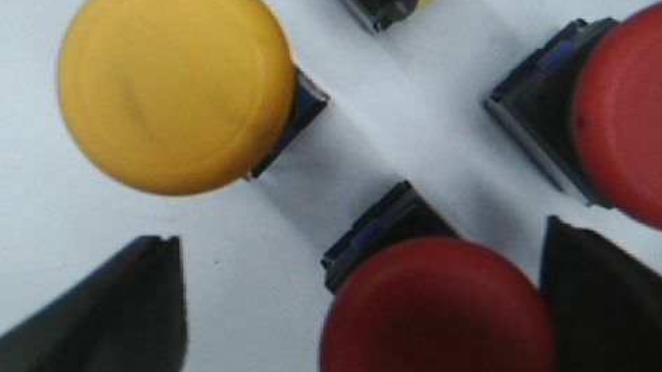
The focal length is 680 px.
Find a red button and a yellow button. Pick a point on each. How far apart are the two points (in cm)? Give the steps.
Red button: at (437, 341), depth ≈ 10.9 cm
Yellow button: at (177, 79), depth ≈ 11.0 cm
Difference in the image plane ≈ 5.9 cm
Depth difference = 11.0 - 10.9 = 0.1 cm
Distance = √(difference in the image plane² + depth difference²) = √(5.9² + 0.1²) = 5.9 cm
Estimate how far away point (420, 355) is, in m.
0.109
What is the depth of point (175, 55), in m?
0.110
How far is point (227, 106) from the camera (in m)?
0.109
